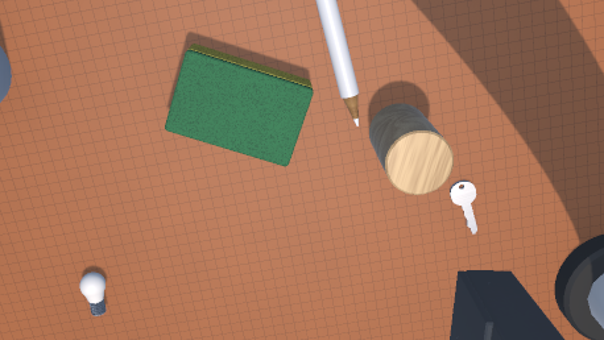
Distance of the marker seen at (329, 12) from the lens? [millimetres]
426 millimetres.
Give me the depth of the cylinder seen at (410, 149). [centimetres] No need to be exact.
40 centimetres.
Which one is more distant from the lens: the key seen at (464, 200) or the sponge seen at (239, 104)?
The key.
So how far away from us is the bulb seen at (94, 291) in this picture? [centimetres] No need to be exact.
48 centimetres.
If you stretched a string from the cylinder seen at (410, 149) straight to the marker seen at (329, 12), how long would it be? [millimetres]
109 millimetres.
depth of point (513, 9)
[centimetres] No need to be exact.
44 centimetres.
